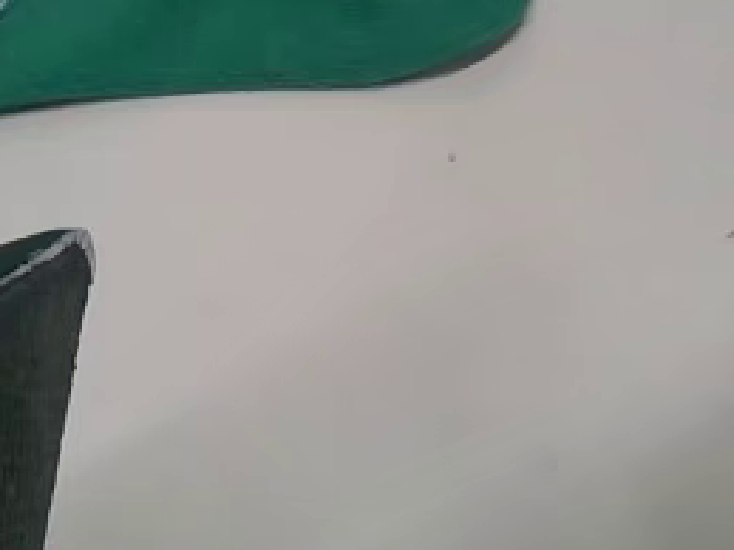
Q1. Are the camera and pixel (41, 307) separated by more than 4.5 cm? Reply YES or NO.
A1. YES

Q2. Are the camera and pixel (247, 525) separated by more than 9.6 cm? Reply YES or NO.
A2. YES

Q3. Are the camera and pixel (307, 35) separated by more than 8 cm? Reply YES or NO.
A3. YES

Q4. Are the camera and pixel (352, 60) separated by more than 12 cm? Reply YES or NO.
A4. YES

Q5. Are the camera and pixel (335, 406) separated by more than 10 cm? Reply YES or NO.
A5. YES

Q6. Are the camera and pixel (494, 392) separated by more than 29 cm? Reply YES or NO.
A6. NO

